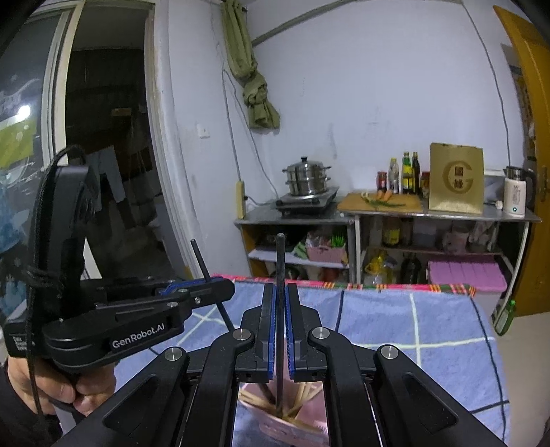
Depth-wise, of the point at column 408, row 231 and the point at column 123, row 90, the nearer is the point at column 408, row 231.
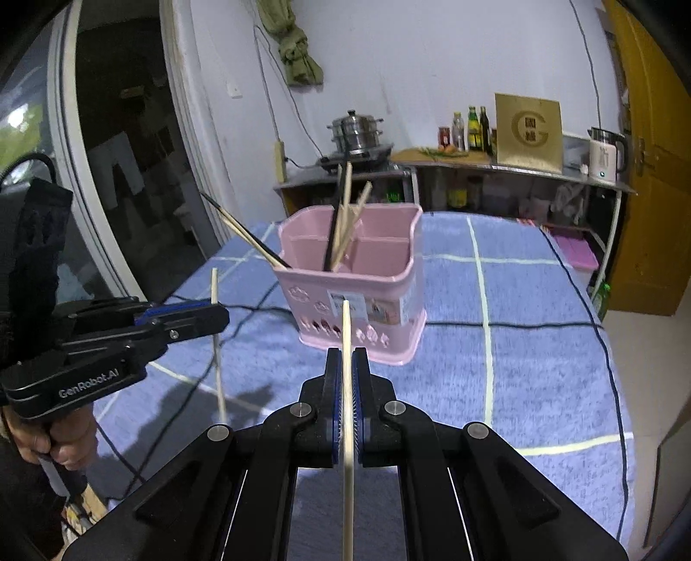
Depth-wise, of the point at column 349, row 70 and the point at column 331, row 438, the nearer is the point at column 331, row 438.
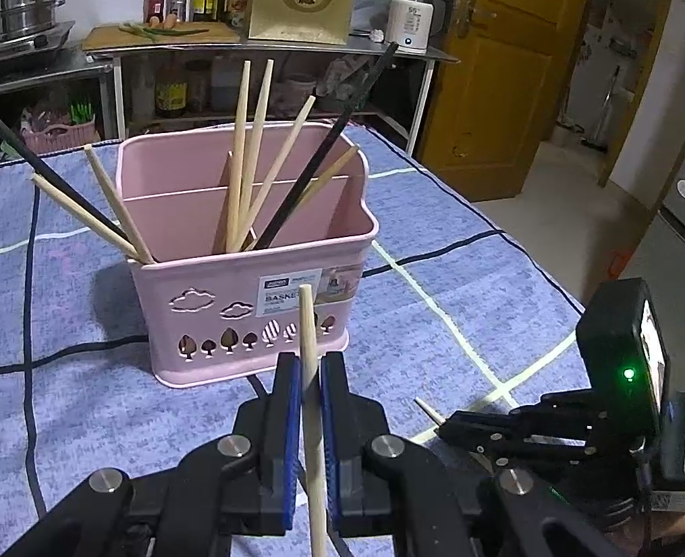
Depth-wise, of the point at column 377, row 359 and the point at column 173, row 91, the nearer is the point at column 377, row 359.
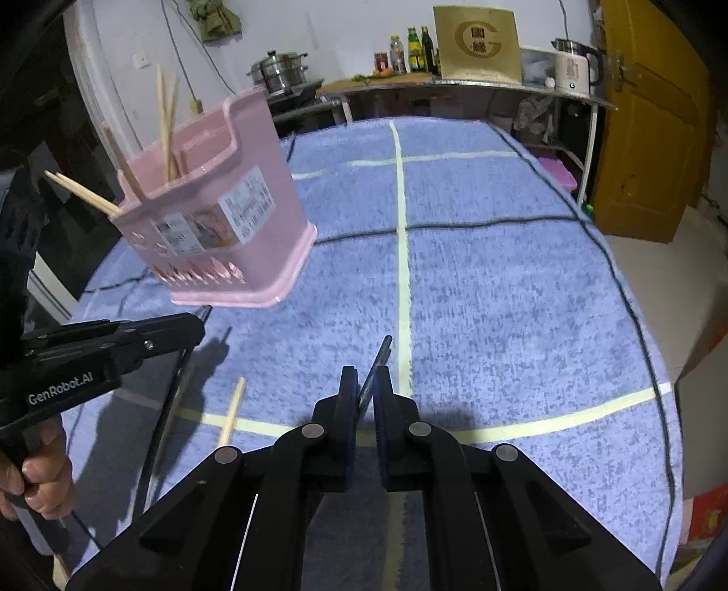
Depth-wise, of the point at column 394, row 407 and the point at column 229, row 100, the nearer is the point at column 394, row 407.
